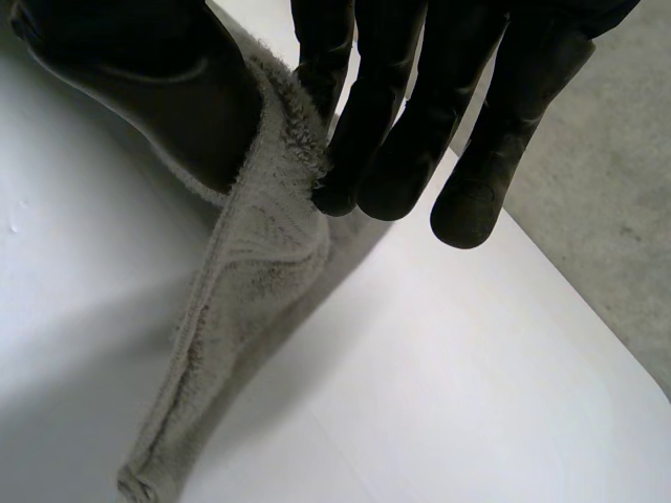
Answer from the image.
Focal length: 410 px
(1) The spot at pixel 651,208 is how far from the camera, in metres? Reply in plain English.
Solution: From the lens, the spot at pixel 651,208 is about 0.552 m away.
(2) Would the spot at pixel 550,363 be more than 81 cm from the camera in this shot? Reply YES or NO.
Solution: NO.
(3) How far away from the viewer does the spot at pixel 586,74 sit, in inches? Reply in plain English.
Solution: Along the camera's viewing axis, the spot at pixel 586,74 is 21.8 in out.
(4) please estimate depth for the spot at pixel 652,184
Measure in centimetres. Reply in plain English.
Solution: From where the picture was taken, the spot at pixel 652,184 is about 54.5 cm away.
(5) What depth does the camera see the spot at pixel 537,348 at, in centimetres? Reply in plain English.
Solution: The distance between the lens and the spot at pixel 537,348 is 45.0 cm.
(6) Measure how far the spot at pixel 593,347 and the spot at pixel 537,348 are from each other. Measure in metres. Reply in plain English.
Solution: Taking depth into account, the spot at pixel 593,347 and the spot at pixel 537,348 are 0.145 m apart.
